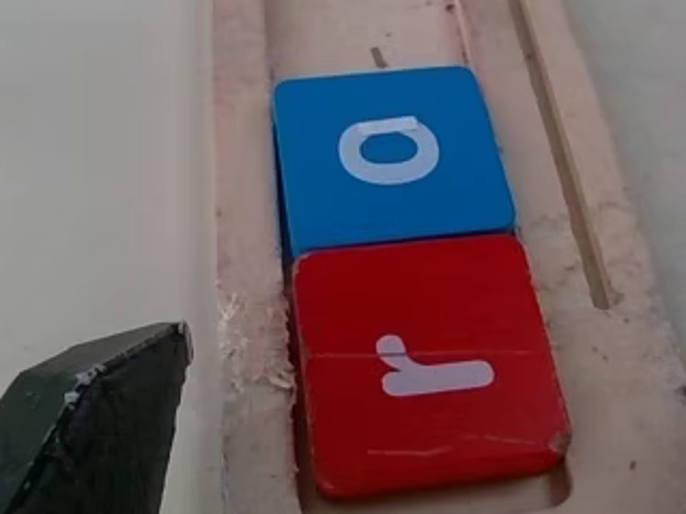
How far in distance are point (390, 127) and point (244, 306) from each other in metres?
0.033

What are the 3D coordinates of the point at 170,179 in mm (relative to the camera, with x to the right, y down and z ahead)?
(-24, -11, 121)

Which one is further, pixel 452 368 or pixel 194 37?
pixel 194 37

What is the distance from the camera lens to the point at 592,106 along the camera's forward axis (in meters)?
0.130

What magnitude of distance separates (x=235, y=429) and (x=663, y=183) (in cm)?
7.1

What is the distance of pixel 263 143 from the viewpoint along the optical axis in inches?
4.72

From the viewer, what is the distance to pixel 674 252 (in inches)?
4.55

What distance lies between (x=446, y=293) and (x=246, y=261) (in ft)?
0.084

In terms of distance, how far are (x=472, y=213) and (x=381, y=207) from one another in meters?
0.012

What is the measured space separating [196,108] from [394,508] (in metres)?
0.066

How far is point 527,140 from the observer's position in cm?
12.5

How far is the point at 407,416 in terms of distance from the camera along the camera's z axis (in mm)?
95

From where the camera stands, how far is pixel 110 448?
0.078m

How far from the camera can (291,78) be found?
0.131m

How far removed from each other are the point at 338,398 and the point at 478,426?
1.6cm

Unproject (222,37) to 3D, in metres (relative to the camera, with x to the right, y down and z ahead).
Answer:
(-0.018, -0.033, 0.131)

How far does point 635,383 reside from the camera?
103 mm

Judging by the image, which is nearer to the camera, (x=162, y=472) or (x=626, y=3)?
(x=162, y=472)

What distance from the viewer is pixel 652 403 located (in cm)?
10.1

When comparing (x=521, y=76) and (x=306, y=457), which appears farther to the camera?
(x=521, y=76)

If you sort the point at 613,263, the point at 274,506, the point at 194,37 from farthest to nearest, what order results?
1. the point at 194,37
2. the point at 613,263
3. the point at 274,506

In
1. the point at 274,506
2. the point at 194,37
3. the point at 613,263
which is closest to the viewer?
the point at 274,506

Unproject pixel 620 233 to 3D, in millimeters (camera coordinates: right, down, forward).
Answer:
(38, -3, 116)
